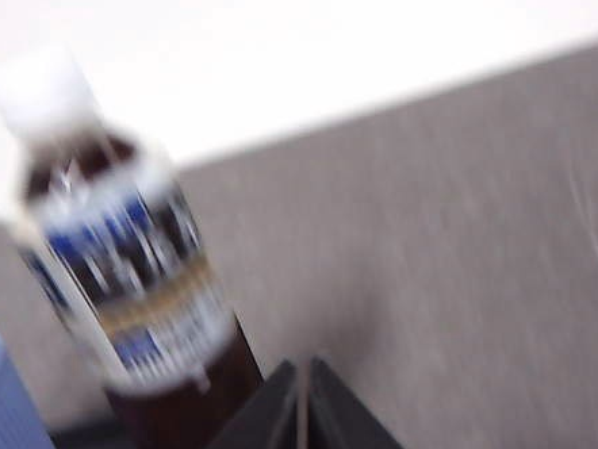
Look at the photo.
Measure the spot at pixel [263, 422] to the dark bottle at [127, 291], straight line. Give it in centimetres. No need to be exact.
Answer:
13 centimetres or so.
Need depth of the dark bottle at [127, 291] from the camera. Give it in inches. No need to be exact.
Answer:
The dark bottle at [127, 291] sits about 8 inches away.
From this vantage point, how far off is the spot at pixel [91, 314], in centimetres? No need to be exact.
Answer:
The camera is 21 centimetres from the spot at pixel [91, 314].
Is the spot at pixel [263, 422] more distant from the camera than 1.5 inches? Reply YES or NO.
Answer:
YES
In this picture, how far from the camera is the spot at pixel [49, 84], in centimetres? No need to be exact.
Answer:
The spot at pixel [49, 84] sits about 21 centimetres away.
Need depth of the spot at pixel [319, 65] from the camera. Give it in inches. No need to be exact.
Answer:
27 inches, roughly.
